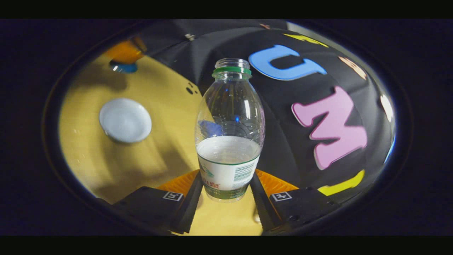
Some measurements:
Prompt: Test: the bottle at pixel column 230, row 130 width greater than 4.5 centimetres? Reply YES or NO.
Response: YES

